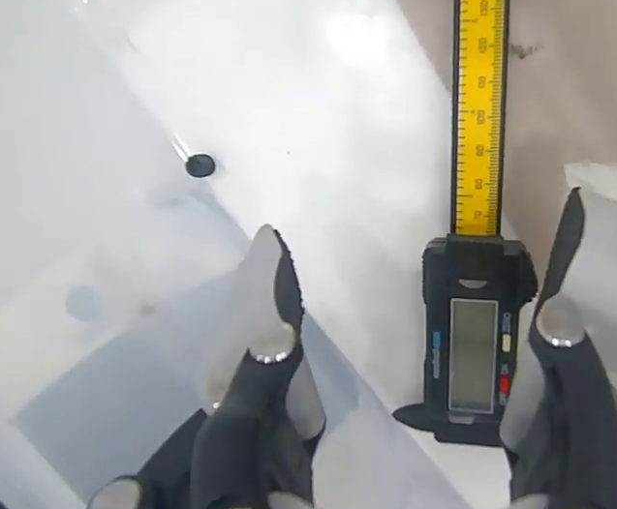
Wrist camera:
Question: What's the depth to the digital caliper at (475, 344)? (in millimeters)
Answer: It's about 139 millimeters away.

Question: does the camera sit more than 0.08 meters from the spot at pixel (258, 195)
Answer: Yes

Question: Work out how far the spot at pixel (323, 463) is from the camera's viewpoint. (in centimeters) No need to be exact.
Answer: Depth: 19 centimeters.

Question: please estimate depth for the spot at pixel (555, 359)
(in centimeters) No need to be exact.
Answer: Close to 7 centimeters.

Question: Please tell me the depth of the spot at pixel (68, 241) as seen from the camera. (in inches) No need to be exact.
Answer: Around 8 inches.

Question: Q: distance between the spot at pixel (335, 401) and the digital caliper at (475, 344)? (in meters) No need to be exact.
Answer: It's about 0.06 meters.

